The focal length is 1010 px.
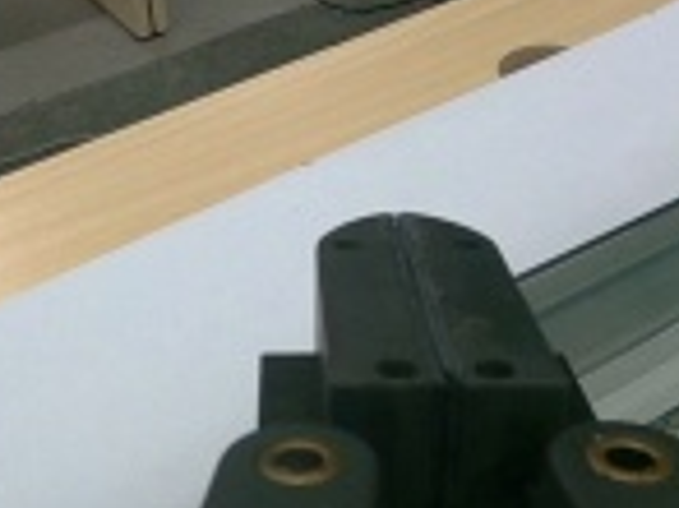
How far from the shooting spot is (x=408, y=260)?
11.1cm

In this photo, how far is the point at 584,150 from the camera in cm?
39.8

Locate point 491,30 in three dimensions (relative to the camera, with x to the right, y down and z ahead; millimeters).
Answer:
(77, -114, 510)

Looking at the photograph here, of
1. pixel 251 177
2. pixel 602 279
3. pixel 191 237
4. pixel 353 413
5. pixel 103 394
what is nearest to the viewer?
pixel 353 413

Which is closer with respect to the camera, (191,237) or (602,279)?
(602,279)

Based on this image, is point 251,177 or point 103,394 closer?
point 103,394

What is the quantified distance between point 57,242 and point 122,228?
0.084 feet

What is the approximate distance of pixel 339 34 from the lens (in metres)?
1.740

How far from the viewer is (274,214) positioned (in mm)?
369

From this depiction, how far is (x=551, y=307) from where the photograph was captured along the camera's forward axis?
13.0 cm

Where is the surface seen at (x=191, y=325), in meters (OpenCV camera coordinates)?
(-0.049, 0.023, 0.328)

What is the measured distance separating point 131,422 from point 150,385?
1.5cm

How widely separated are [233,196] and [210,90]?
4.228ft

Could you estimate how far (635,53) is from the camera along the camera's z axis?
45.1cm

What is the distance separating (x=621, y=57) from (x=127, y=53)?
4.558 feet

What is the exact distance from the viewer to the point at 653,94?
426mm

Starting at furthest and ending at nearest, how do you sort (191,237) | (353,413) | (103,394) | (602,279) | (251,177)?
1. (251,177)
2. (191,237)
3. (103,394)
4. (602,279)
5. (353,413)

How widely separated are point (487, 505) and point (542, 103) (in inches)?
14.14

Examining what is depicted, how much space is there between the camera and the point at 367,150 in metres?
0.400

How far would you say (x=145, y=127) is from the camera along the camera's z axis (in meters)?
0.449

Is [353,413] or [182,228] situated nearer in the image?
[353,413]

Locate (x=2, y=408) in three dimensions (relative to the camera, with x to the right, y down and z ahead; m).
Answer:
(-0.102, 0.047, 0.302)

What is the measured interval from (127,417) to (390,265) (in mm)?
208
